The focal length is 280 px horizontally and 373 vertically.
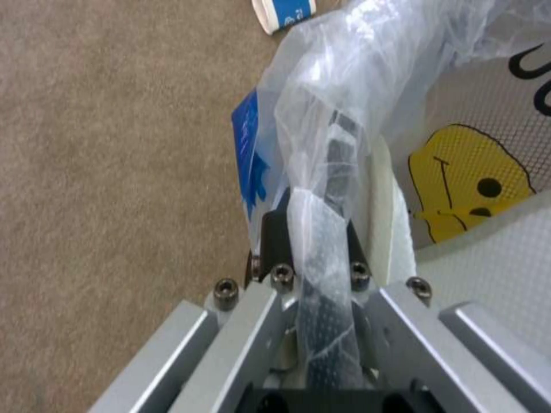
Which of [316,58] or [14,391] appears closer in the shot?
[316,58]

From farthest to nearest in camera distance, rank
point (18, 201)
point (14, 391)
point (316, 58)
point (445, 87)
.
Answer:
1. point (18, 201)
2. point (14, 391)
3. point (445, 87)
4. point (316, 58)

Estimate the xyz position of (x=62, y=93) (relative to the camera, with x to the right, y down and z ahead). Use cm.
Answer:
(-32.2, -13.1, 41.8)

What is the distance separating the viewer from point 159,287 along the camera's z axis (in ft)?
1.197

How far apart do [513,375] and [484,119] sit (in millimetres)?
160

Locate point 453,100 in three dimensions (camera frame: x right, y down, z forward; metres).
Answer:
(0.116, -0.053, 0.180)

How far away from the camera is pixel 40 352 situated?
0.323 meters

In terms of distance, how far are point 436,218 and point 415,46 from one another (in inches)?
6.11

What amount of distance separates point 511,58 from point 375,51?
0.308ft

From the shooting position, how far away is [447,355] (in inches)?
2.61

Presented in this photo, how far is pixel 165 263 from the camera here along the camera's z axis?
14.72 inches

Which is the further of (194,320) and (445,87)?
(445,87)

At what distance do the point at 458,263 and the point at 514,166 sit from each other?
6.9 centimetres

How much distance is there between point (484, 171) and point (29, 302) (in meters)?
0.481

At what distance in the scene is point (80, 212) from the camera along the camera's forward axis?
374mm

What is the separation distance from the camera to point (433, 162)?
0.730 ft

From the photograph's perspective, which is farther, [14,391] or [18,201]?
[18,201]

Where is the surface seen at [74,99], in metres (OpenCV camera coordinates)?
(-0.303, -0.124, 0.418)

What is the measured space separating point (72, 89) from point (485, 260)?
21.30 inches

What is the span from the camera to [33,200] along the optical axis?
1.210ft

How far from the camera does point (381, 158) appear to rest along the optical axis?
0.448 feet

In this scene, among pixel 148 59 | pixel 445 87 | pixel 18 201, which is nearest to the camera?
pixel 445 87

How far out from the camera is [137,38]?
0.468 m
